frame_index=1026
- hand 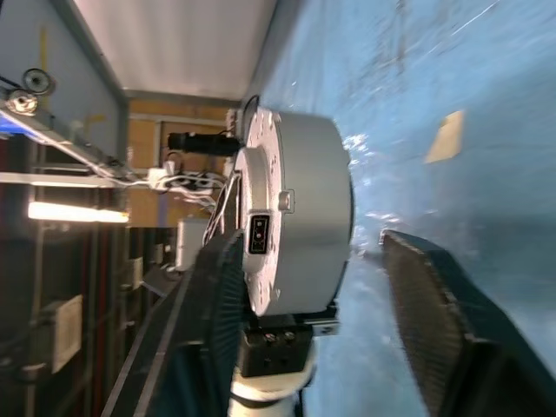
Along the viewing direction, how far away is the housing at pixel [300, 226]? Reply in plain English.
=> It's 9.4 centimetres away.
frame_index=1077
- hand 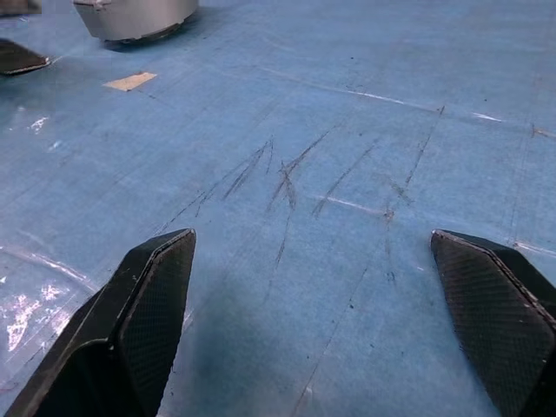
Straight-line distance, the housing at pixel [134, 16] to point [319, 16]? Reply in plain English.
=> Close to 13.6 centimetres.
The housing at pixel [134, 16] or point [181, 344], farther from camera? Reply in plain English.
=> The more distant is the housing at pixel [134, 16].
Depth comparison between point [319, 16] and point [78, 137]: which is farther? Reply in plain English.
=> Point [319, 16], by depth.
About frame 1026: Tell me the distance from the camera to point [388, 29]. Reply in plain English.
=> It's 24.2 centimetres away.
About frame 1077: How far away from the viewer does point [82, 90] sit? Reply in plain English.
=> Roughly 22.4 centimetres from the viewpoint.
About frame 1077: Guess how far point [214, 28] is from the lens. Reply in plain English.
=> It's about 27.0 centimetres away.
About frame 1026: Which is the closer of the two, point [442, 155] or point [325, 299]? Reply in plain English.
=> It looks like point [325, 299] is nearer.
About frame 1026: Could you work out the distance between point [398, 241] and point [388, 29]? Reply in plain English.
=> Looks like 20.9 centimetres.
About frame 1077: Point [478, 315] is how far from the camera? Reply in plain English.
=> It's about 7.7 centimetres away.
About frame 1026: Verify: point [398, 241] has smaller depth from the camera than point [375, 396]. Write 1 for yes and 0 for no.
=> 1
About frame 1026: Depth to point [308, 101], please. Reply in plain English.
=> Depth: 43.8 centimetres.
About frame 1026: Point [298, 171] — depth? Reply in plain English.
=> 9.5 centimetres or so.
